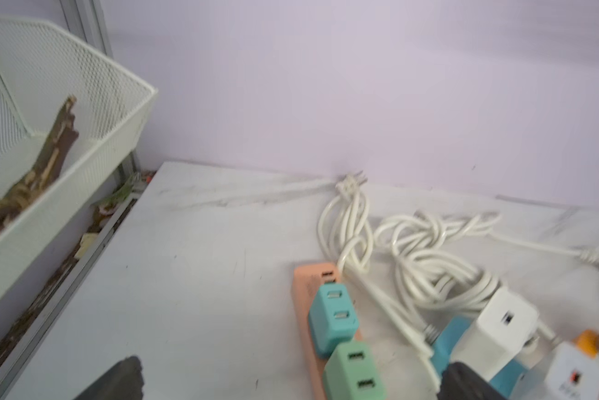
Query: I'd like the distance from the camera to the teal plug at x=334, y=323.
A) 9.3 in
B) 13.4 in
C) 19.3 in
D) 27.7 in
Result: A)
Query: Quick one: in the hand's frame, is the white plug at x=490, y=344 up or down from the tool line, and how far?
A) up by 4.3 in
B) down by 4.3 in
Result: B)
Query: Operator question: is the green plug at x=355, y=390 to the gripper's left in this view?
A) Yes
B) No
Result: B)
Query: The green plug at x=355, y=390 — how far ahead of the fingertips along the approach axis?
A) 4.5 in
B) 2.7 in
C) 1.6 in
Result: B)
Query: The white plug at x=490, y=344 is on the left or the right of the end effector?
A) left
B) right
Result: B)
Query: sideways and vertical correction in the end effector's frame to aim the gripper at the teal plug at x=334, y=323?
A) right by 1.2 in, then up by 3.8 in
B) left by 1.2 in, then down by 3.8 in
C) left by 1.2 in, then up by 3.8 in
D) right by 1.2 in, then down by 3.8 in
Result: D)
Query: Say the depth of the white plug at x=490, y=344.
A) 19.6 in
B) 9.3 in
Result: B)
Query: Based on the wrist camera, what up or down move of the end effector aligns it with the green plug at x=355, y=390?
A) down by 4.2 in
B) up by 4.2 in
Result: A)
